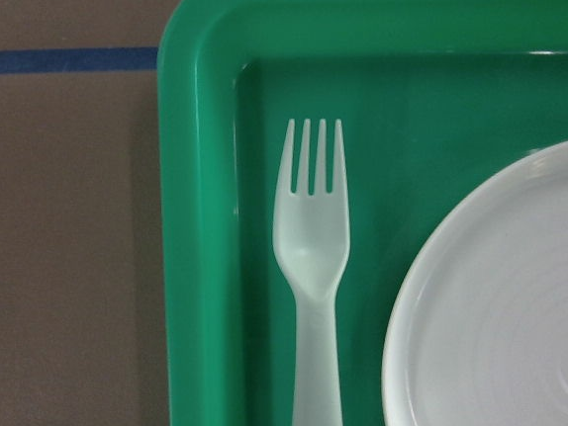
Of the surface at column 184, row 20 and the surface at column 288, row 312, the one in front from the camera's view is the surface at column 184, row 20.
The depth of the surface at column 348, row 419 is 19.2 cm.
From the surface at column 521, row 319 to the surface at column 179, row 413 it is 13.8 cm.
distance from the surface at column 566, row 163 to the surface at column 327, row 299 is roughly 10.6 cm
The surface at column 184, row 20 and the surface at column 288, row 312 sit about 11.9 cm from each other.
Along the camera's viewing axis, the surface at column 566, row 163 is 17.4 cm out.
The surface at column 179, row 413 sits 16.1 cm from the camera.
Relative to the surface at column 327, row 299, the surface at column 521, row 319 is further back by 3.2 cm.
